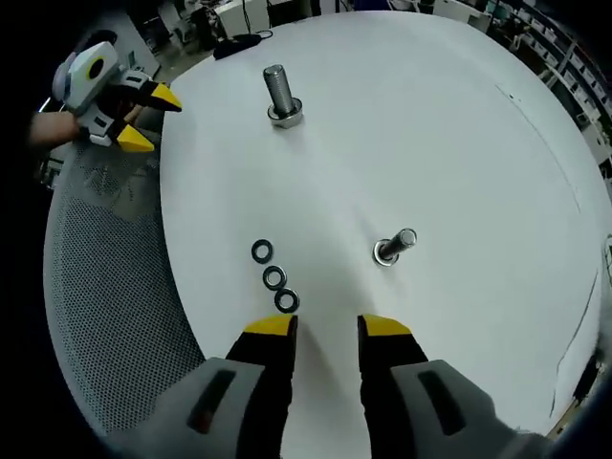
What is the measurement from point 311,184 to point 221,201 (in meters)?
0.090

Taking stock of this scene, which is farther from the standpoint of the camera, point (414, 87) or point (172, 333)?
point (414, 87)

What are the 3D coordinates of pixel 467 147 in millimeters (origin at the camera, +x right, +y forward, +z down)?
(164, 167, -89)

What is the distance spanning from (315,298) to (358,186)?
98mm

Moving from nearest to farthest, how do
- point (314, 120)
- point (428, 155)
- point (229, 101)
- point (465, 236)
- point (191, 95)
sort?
point (465, 236)
point (428, 155)
point (314, 120)
point (229, 101)
point (191, 95)

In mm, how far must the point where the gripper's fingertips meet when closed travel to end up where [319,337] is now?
33

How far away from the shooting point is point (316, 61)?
0.766 ft

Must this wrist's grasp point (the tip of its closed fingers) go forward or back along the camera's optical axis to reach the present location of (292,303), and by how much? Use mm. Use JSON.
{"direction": "forward", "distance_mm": 20}

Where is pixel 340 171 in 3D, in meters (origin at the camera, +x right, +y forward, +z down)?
(0.019, 0.173, -0.050)

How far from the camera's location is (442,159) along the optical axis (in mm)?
166

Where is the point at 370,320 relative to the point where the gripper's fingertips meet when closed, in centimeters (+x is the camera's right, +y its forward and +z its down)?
(1.5, -3.5, -0.8)

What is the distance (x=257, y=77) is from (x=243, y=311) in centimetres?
31.5

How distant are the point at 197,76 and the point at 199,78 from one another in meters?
0.030

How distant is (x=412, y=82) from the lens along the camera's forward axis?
201 mm

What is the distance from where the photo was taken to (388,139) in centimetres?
17.8

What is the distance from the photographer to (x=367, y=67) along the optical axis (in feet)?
0.714

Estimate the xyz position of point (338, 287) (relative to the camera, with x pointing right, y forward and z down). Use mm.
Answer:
(15, 148, 45)

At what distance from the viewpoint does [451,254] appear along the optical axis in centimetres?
14.2

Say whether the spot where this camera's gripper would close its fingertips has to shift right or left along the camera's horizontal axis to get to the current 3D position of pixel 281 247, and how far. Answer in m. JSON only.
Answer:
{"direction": "left", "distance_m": 0.042}

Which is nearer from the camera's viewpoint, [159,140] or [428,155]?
[428,155]

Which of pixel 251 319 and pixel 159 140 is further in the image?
pixel 159 140

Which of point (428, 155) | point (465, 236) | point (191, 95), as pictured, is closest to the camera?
point (465, 236)

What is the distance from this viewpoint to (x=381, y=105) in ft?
0.629

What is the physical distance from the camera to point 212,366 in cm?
5.3

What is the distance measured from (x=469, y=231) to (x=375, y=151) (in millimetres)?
115

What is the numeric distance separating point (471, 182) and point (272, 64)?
33.5 cm

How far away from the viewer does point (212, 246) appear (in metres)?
0.169
